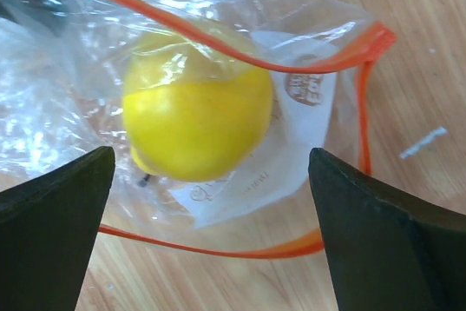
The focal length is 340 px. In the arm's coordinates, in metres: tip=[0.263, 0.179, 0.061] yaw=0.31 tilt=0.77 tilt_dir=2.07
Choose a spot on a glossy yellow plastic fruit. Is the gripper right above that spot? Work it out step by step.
Glossy yellow plastic fruit: pixel (197, 104)
Spot straight below the gripper: (210, 157)
Gap right in the image ~ -0.005 m
Gap up in the image ~ 0.024 m
Image right, in the arm's axes = (cos(yaw), sin(yaw)) = (cos(0.31), sin(0.31)) = (0.952, 0.305)
Image up, in the arm's axes = (-sin(yaw), cos(yaw)) = (-0.305, 0.952)
Move = gap right * image right + gap up * image up = -0.005 * (0.952, 0.305) + 0.024 * (-0.305, 0.952) = (-0.012, 0.021) m
Goal = tip + move = (0.263, 0.179) + (-0.012, 0.021) = (0.251, 0.200) m
Distance to move = sqrt((-0.012)**2 + 0.021**2) = 0.024 m
Lined up (within 0.02 m)? 0.024 >= 0.02, so no
